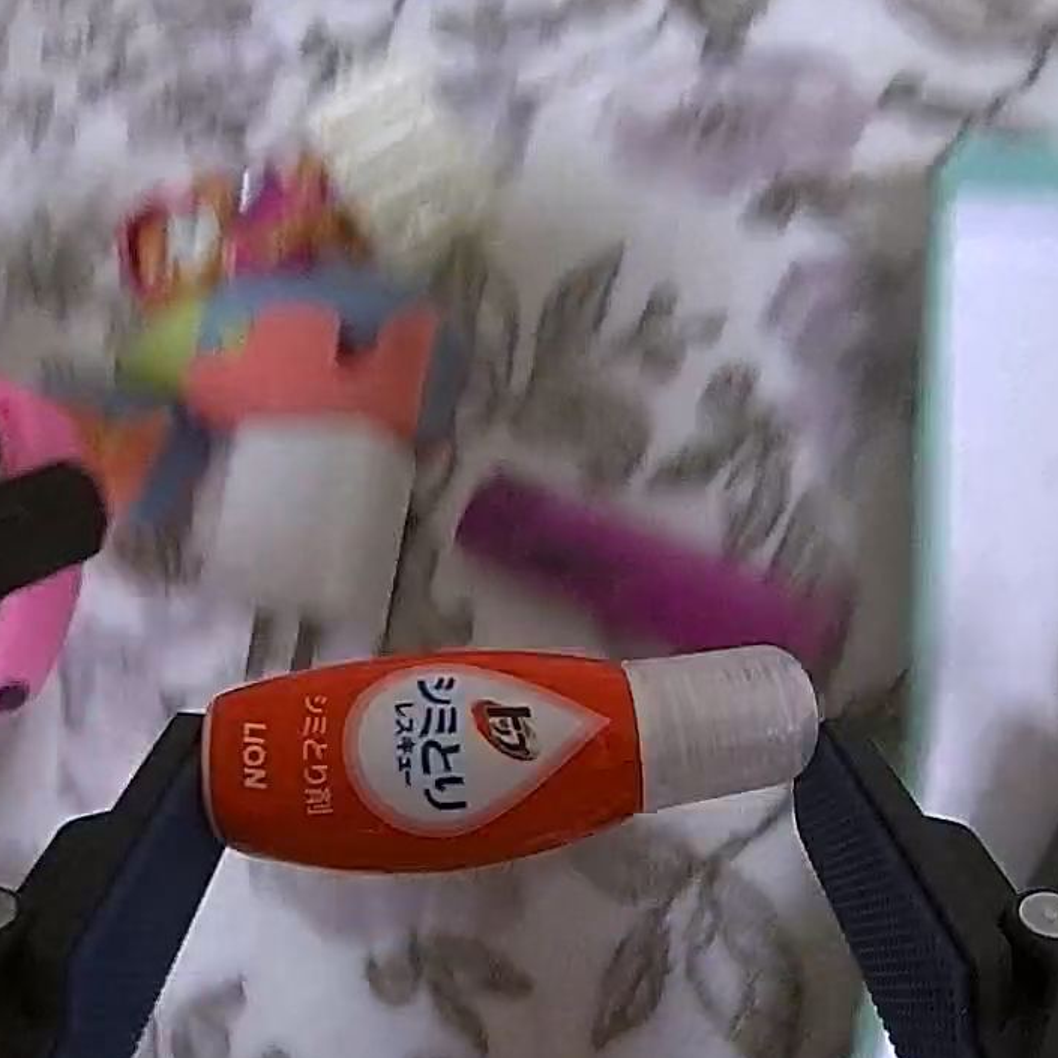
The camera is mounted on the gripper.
[request] Looking at this photo, what's the depth of the orange bottle at (426,758) in centimeters? Digits only.
[reply] 9.9
[request] Find the true width of the orange bottle at (426,758). Give it in centimeters. Digits only.
[reply] 2.4
